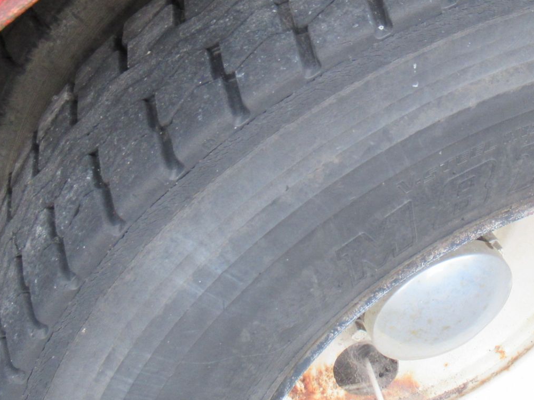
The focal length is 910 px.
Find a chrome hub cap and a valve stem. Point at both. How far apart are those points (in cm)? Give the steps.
Chrome hub cap: pixel (441, 304), depth ≈ 106.0 cm
Valve stem: pixel (377, 393), depth ≈ 121.3 cm
Gap across the image ≈ 15.7 cm
Depth gap = 121.3 - 106.0 = 15.3 cm
Distance = sqrt(gap across the image^2 + depth gap^2) = sqrt(15.7^2 + 15.3^2) = 21.9 cm
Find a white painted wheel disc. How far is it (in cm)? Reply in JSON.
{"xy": [498, 396], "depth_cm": 127.0}
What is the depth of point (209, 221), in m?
0.784
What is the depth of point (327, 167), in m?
0.786
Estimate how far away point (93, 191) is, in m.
0.806
